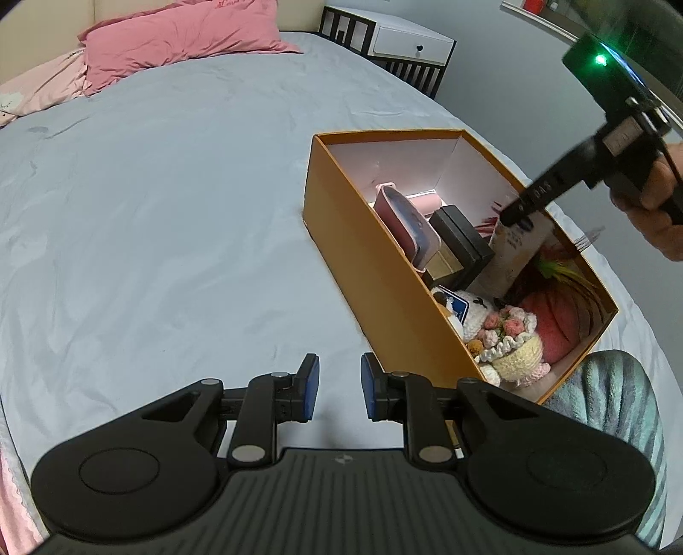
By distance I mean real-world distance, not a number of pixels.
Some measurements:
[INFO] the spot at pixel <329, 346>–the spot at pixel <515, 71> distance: 120.7 centimetres
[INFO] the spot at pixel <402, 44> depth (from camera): 80.6 centimetres
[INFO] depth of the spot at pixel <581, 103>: 73.1 centimetres
